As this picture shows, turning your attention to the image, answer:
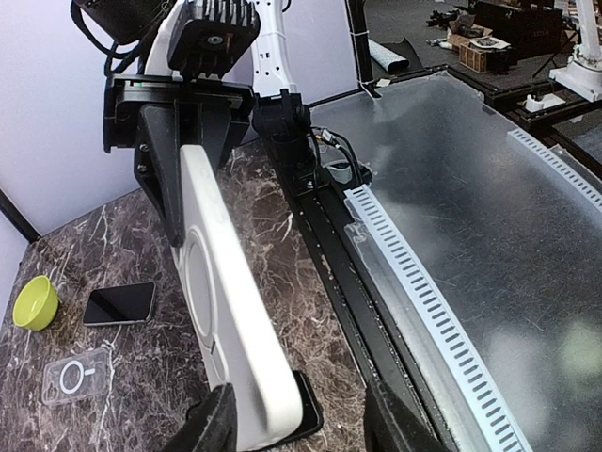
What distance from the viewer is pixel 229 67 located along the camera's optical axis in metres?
0.152

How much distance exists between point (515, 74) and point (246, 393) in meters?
3.229

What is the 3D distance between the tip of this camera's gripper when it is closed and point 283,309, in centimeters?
31.3

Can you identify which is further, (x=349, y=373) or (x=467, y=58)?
(x=467, y=58)

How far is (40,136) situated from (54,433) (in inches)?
25.43

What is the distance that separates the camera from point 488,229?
0.398 meters

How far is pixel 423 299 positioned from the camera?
0.359m

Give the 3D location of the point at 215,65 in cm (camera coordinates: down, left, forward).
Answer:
(-8.2, 3.9, 14.7)

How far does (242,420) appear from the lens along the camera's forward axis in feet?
0.326

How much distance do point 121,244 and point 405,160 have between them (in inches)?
21.74

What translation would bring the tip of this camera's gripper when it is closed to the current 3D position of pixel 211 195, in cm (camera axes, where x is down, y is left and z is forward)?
(-6.8, 3.9, 4.7)

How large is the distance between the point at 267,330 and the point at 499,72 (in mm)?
3200

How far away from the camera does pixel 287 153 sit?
0.548 meters

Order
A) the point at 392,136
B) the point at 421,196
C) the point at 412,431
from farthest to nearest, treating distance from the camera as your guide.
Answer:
1. the point at 392,136
2. the point at 421,196
3. the point at 412,431

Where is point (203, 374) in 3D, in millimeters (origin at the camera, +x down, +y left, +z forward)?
(181, 111, 361)

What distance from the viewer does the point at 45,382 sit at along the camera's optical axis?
378 mm

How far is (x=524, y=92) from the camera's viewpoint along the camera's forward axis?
1.904ft

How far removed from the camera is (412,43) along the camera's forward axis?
116.35 inches

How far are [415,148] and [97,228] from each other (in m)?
0.681

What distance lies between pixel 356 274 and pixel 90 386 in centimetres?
41.9

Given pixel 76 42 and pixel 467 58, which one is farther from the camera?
pixel 467 58

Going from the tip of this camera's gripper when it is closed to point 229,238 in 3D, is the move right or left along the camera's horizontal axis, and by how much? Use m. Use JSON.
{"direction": "left", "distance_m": 0.027}

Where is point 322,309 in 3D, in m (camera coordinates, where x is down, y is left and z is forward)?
(0.101, -0.036, 0.388)

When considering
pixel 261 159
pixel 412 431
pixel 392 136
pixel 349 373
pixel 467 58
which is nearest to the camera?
pixel 412 431

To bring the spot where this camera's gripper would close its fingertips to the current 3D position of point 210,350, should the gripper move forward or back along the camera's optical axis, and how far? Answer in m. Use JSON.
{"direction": "forward", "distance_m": 0.037}

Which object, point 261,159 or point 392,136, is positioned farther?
point 261,159

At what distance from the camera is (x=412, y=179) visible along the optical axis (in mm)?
499
